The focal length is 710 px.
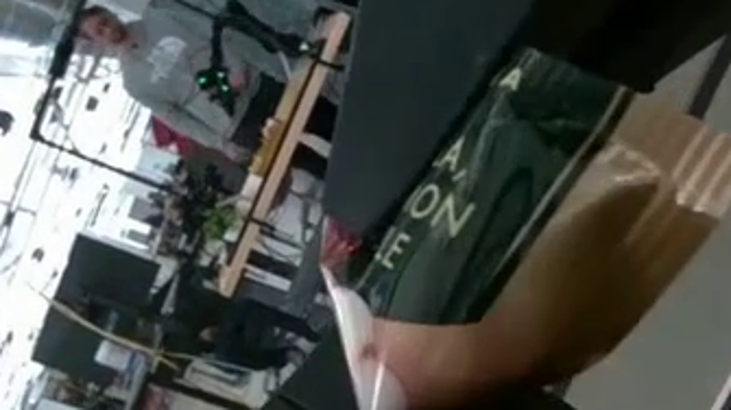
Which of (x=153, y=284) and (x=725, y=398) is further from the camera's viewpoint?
(x=153, y=284)

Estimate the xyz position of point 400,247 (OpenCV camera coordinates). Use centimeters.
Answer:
(0.3, 0.4, 7.3)

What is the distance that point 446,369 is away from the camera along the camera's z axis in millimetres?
65

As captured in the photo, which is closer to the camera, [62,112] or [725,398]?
[725,398]

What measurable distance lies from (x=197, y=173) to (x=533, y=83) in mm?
3252

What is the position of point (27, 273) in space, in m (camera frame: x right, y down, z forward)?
(-1.763, 0.357, 3.581)

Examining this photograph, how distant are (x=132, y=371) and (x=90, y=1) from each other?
181.6 centimetres

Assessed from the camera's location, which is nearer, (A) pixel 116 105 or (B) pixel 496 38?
(B) pixel 496 38

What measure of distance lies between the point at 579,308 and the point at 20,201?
394.8 cm

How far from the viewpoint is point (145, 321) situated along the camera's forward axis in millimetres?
3143

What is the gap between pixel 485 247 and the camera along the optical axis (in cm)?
6.5

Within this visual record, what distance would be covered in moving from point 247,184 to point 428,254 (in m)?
3.126

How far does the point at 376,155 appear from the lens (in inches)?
3.20

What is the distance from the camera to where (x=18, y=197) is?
3.567 m

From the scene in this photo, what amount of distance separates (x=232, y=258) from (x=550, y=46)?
2942 millimetres

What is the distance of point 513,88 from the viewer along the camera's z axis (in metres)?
0.070

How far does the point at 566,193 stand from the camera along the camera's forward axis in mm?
62

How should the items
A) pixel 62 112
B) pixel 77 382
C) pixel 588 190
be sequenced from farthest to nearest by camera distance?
pixel 62 112 > pixel 77 382 > pixel 588 190

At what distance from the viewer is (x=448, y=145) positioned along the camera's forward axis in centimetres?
7.6

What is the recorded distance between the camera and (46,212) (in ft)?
11.781

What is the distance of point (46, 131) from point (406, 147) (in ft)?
12.491

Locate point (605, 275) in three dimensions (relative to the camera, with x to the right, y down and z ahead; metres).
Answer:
(0.021, 0.006, 0.063)

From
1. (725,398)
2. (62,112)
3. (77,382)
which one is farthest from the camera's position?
(62,112)
